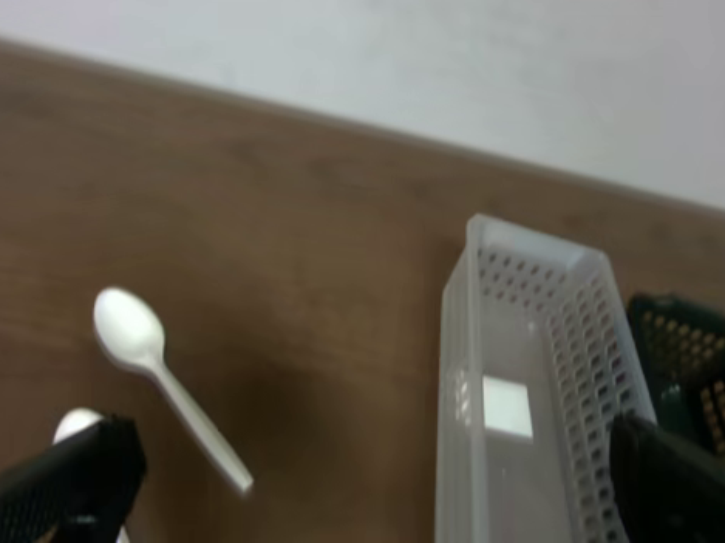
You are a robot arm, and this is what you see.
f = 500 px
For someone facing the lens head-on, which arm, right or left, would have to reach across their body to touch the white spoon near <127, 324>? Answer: left
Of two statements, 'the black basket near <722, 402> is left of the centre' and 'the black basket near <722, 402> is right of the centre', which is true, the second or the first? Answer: the second
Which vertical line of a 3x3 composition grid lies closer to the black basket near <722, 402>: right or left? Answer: right
